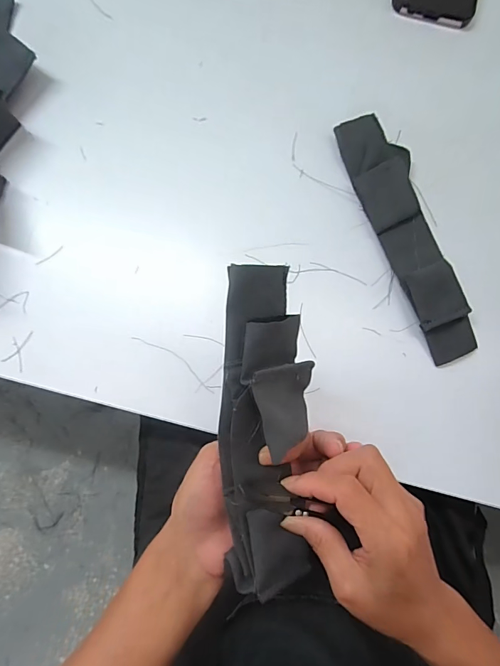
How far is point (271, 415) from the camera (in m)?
0.217
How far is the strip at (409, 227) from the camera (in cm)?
35.9
